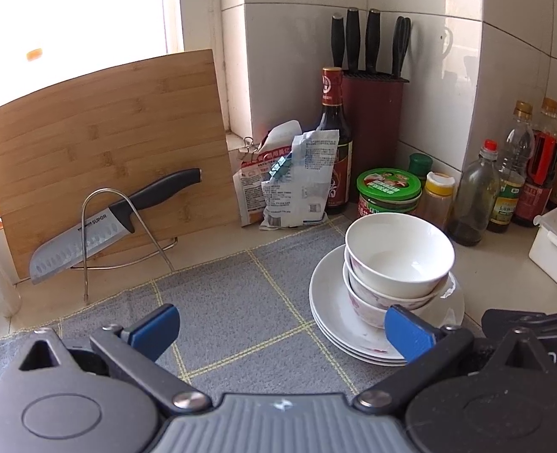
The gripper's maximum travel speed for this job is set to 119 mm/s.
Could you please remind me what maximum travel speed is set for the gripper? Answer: The gripper's maximum travel speed is set to 119 mm/s.
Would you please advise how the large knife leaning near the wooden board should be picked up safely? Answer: Please grasp it firmly by its black handle and keep clear of the blade.
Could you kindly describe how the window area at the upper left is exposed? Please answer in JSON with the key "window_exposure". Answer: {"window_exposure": "overexposed"}
Is the bamboo cutting board at (x=109, y=151) more than 500 millimeters from where the picture was taken? Reply YES or NO. Answer: NO
The grey checked mat at (x=223, y=308): more than 200 millimeters from the lens or not? Reply YES or NO. Answer: YES
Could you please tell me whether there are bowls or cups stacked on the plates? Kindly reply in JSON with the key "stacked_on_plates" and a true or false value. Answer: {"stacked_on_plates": true}
